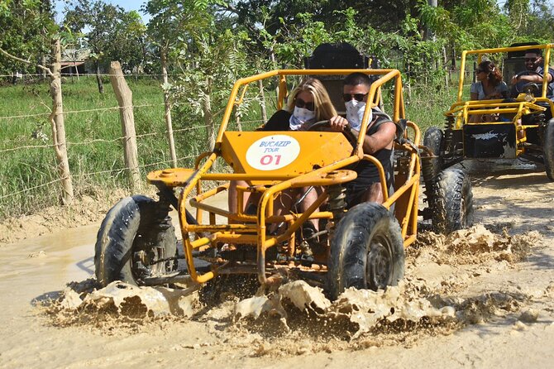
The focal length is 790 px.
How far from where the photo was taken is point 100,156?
10000 mm

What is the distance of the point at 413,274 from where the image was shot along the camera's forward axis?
5828mm

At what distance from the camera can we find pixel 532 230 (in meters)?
7.11

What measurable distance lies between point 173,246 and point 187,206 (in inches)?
149

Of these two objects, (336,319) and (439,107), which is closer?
(336,319)

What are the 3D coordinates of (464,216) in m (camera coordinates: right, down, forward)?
(1.68, 0.29, 7.05)

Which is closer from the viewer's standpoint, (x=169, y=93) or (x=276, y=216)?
(x=276, y=216)

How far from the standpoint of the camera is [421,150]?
6863mm

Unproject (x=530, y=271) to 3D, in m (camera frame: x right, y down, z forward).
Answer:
(1.81, 0.62, 5.61)

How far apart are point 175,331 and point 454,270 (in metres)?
2.30

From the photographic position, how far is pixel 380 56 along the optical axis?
579 inches

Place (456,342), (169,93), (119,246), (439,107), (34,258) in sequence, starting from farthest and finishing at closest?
(439,107), (169,93), (34,258), (119,246), (456,342)

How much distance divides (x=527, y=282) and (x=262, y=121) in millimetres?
7637

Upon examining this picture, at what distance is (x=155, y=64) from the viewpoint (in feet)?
38.0

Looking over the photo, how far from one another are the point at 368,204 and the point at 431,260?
1.58m

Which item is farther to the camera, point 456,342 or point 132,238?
point 132,238

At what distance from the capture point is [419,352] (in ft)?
13.2

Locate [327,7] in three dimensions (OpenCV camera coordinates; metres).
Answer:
(1.82, -6.43, 28.64)

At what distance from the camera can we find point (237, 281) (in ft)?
17.6

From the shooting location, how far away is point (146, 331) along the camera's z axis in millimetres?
4621

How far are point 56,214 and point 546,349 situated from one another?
5977 millimetres

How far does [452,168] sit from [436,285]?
1984mm

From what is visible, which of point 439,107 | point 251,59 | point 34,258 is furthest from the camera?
point 439,107
